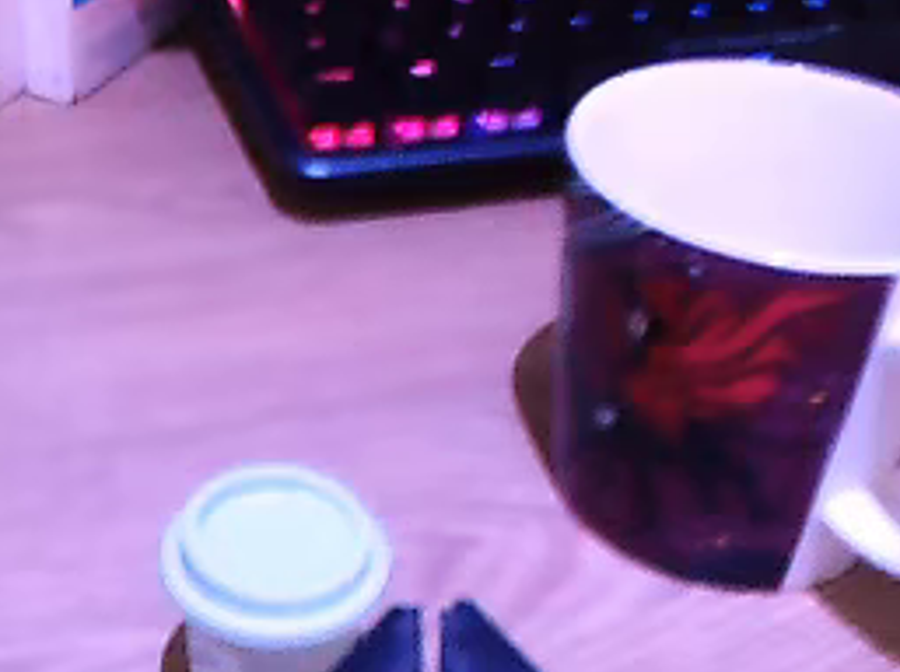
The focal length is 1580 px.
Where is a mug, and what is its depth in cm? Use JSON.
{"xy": [779, 393], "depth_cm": 26.4}
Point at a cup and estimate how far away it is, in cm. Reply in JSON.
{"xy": [271, 561], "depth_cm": 22.7}
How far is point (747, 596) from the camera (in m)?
0.282
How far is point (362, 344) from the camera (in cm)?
33.3
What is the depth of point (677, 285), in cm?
26.2
